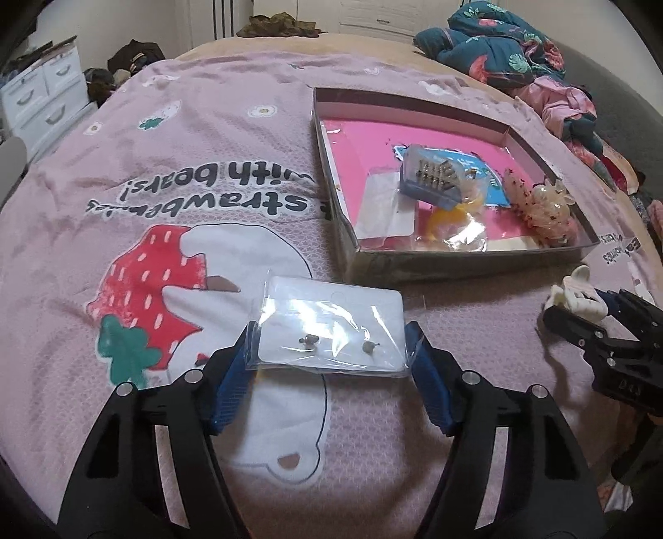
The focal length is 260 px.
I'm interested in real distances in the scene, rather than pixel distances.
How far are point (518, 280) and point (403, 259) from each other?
120 millimetres

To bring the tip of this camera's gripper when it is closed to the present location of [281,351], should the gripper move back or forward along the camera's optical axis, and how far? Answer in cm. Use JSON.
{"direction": "back", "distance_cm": 3.3}

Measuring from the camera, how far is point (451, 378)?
73mm

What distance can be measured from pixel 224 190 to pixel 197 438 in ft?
0.554

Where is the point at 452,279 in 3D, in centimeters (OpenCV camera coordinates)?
(7.5, 0.9, 14.6)

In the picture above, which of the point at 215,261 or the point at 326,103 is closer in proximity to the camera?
the point at 215,261

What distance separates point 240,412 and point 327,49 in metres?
0.910

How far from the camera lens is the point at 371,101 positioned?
25.1 centimetres

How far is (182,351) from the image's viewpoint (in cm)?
10.6

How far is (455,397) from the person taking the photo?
0.216ft

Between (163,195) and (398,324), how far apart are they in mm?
193

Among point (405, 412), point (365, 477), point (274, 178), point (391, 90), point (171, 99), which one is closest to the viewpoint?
point (365, 477)

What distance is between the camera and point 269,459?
85 millimetres

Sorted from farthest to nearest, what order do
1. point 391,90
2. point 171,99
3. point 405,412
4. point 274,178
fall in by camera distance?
point 391,90, point 171,99, point 274,178, point 405,412

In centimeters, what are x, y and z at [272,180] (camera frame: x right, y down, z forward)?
(-4.5, -6.4, 18.5)

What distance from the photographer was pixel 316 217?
17.4 cm

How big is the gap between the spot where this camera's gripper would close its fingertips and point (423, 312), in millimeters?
54

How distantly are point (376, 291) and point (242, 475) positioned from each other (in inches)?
4.25

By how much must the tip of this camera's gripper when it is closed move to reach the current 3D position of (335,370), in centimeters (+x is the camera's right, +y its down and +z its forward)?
(0.2, 0.9, -3.2)

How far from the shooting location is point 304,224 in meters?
0.169

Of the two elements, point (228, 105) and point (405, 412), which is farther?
point (228, 105)

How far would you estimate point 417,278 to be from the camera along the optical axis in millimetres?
138

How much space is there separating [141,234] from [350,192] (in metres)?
0.161

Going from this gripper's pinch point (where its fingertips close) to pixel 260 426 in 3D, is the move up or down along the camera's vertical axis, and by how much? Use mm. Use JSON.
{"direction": "down", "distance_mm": 36}

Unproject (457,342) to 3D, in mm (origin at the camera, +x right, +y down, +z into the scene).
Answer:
(72, 45, 129)

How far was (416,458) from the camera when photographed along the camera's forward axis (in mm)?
90
